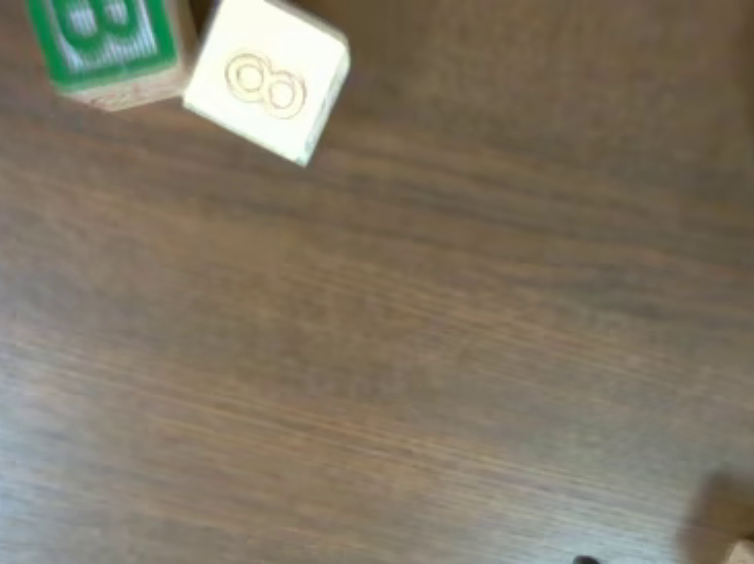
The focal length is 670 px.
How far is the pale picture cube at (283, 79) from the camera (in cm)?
15.3
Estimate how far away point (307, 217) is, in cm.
19.4
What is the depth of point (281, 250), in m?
0.196
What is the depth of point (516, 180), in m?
0.194
